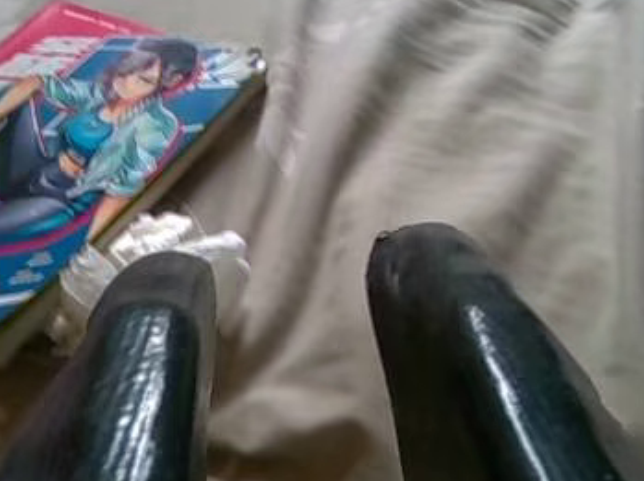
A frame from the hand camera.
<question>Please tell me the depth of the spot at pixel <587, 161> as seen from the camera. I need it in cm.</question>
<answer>36.1 cm from the camera.</answer>
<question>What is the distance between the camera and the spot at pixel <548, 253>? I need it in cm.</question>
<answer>Looks like 32.7 cm.</answer>
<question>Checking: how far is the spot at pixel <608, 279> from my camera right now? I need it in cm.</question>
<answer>Roughly 32.1 cm.</answer>
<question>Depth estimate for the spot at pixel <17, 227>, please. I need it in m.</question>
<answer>Looks like 0.309 m.</answer>
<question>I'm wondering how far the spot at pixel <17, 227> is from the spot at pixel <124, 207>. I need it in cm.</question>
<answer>It's about 4.7 cm.</answer>
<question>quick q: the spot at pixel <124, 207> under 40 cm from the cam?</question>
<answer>Yes</answer>
